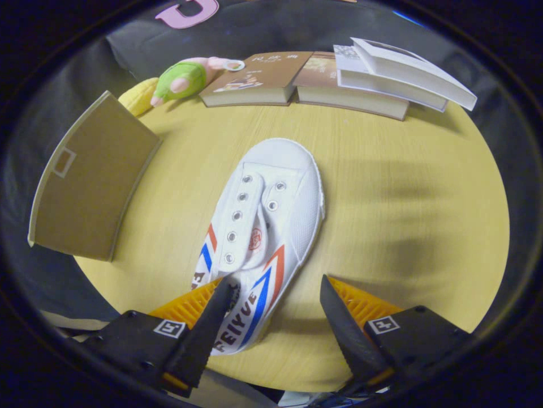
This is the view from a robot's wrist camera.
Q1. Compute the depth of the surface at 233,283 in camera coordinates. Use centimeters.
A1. ~13.9 centimeters

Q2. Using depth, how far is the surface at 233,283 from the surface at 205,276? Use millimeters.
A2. ~26 millimeters

